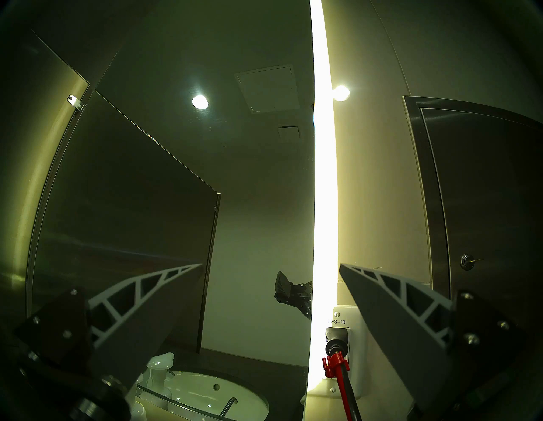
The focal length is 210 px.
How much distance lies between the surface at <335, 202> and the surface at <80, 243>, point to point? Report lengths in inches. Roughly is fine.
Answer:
Approximately 25 inches.
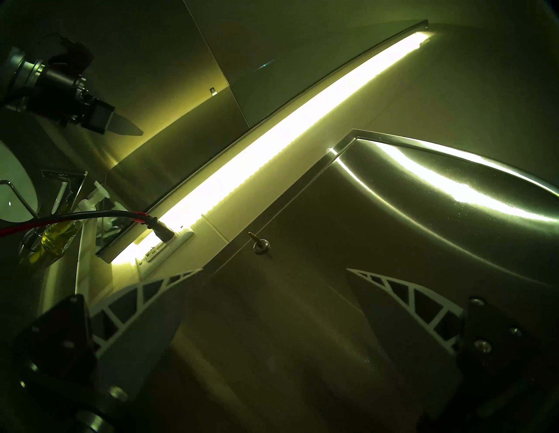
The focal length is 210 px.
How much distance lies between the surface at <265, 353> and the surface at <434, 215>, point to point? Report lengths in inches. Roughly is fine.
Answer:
Approximately 9 inches.
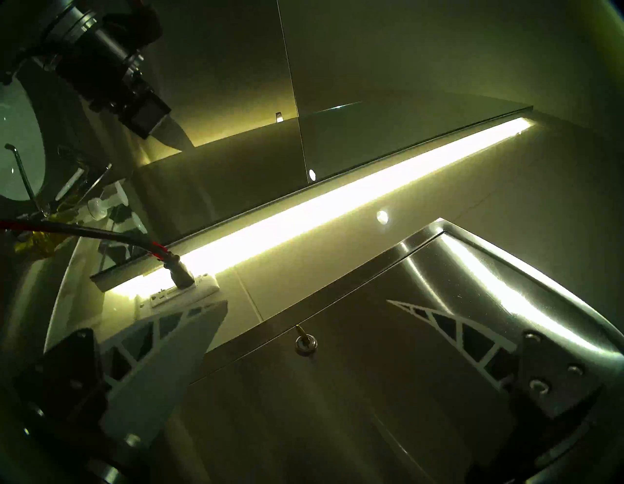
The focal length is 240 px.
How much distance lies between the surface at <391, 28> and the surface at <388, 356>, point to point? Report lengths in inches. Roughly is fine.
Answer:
Approximately 72 inches.
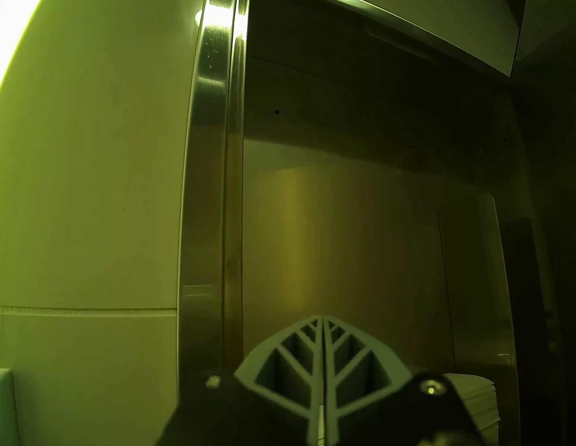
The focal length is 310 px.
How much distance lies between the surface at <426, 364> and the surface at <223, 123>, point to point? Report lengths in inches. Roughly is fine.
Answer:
Approximately 13 inches.
